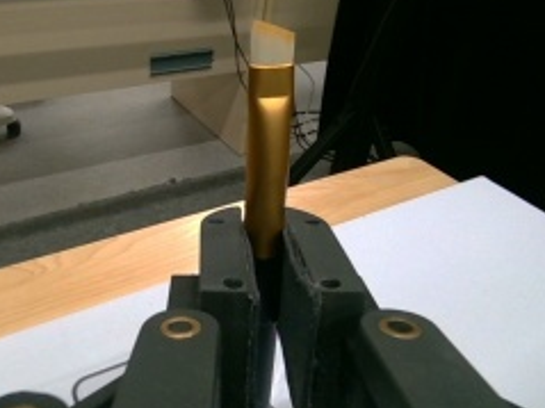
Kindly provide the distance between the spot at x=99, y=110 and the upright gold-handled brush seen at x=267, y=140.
About 2.03 m, straight-line.
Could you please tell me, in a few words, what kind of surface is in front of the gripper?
A light wooden table with white covering
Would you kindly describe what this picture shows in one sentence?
A black gripper holds a gold, brush-like object with a pale, slanted tip upright over a wooden table partly covered in white, with cables and a grey floor in the background.
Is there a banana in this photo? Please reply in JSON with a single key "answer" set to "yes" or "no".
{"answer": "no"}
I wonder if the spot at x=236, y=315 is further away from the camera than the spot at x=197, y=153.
no
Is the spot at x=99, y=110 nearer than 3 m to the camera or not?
yes
